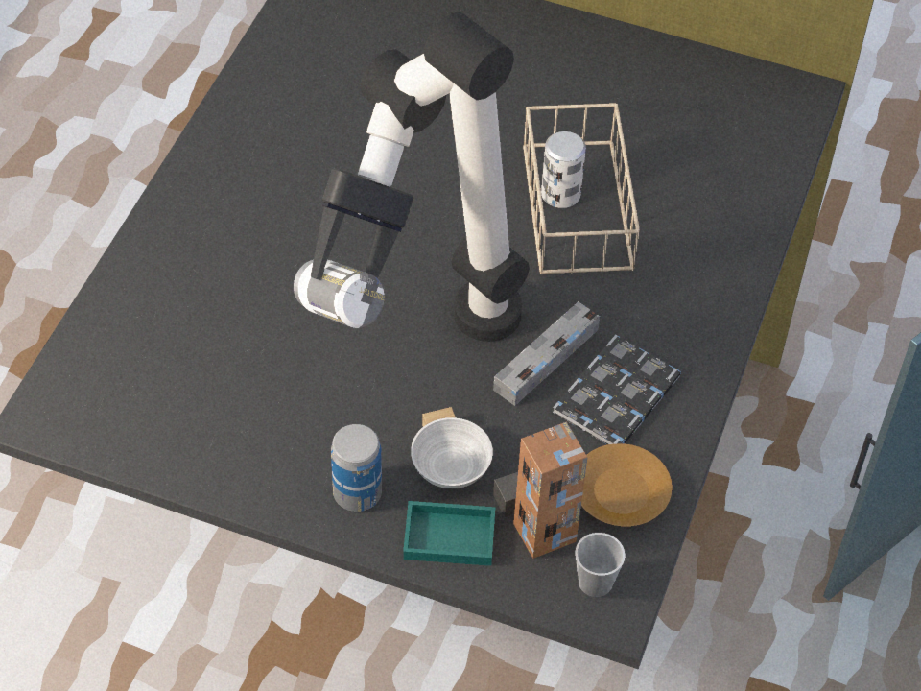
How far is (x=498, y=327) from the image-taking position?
3.01 metres

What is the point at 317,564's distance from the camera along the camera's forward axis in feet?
12.28

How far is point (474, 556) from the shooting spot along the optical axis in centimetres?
276.6

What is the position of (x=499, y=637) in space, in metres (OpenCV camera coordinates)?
(0.074, 0.553, 3.656)

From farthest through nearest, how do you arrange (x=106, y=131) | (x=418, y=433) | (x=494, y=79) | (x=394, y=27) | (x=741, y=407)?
(x=106, y=131) → (x=741, y=407) → (x=394, y=27) → (x=418, y=433) → (x=494, y=79)

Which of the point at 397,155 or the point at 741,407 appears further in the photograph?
the point at 741,407

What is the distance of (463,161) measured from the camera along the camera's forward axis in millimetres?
2707

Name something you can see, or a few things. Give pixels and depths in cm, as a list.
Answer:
- cup (598,562): 277.2 cm
- jar (356,467): 274.2 cm

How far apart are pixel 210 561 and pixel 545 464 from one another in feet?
4.24

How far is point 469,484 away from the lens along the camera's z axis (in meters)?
2.83

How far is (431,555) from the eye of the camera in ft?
9.09

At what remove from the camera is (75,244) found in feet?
13.86

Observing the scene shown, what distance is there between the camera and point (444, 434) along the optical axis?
2.90 meters

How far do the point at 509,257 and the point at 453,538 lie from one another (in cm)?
43.8

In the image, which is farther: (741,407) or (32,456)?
(741,407)

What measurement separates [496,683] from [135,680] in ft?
2.20

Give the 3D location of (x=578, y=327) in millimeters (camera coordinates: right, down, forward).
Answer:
(183, -28, 3006)

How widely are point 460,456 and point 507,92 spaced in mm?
775
